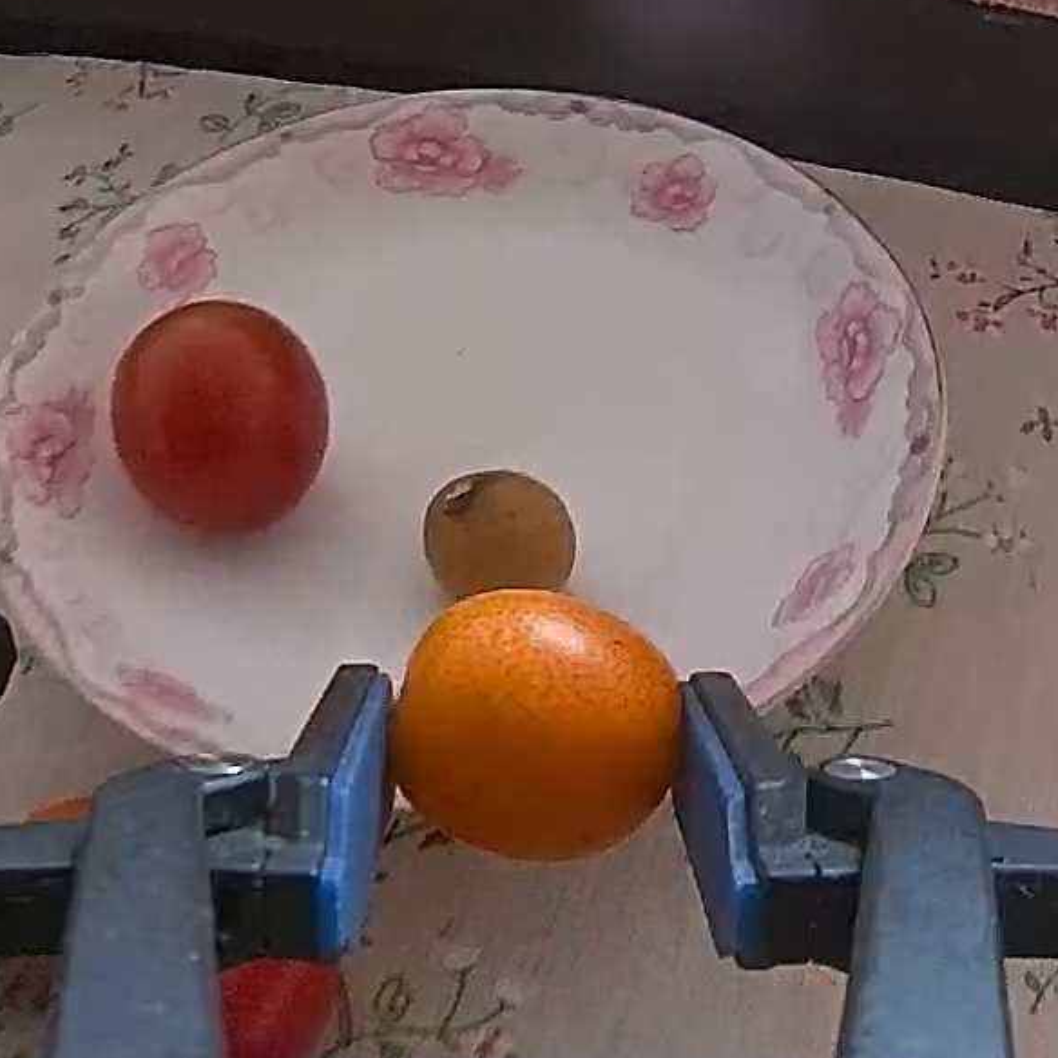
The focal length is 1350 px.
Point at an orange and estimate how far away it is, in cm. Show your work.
Location: (537, 721)
Opposite edges: (504, 856), (573, 596)
Size in pixels = √((573 - 504)² + (856 - 596)²) = 269 px
True size ≈ 2.7 cm
Depth = focal length × true size / size in pixels = 1350 × 2.7 / 269 = 13.6 cm
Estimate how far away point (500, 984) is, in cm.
19.7
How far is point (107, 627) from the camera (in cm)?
22.3
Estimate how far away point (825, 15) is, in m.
0.31
